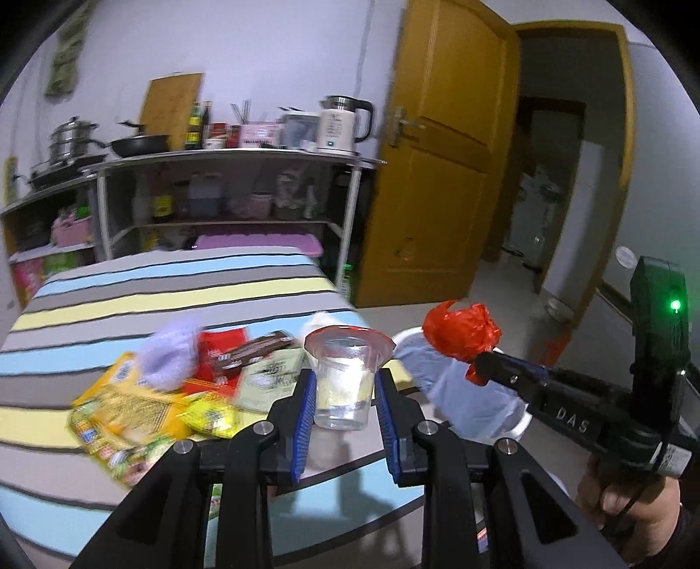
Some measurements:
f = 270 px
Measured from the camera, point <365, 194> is 125 centimeters away.
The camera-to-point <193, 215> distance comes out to 104 centimeters.
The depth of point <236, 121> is 99 centimeters.
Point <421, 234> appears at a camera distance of 127 centimeters.
